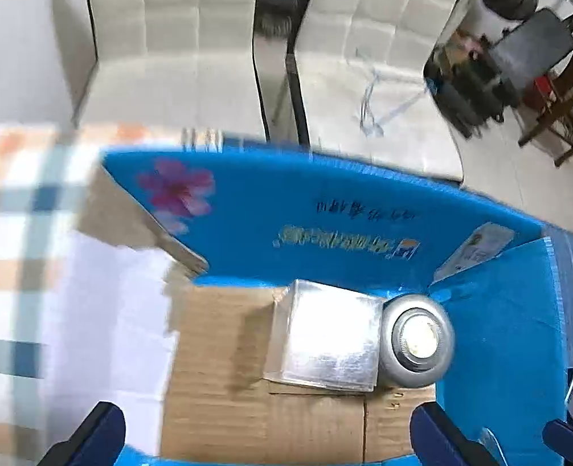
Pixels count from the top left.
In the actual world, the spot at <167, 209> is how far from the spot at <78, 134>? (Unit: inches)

Best guess: 7.4 inches.

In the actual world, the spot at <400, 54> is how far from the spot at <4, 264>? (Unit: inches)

Best guess: 41.2 inches.

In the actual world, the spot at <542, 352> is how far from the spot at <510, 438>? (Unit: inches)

Best guess: 3.0 inches.

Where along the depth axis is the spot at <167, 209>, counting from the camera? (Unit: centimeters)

22.4 centimeters, roughly.

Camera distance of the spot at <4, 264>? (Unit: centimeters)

24.7 centimeters from the camera.

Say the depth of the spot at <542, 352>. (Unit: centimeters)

21.5 centimeters.

